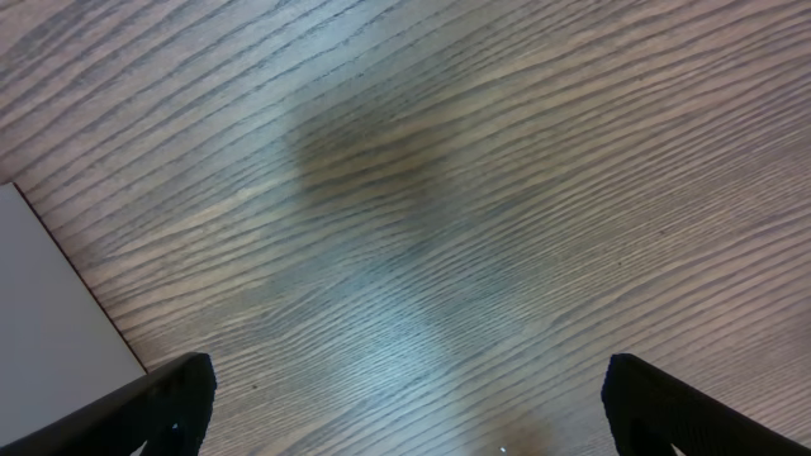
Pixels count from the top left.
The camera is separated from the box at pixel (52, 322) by 20.6 cm.
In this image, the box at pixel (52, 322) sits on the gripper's left.
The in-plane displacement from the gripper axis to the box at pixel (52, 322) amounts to 17.7 cm left and 5.9 cm down.
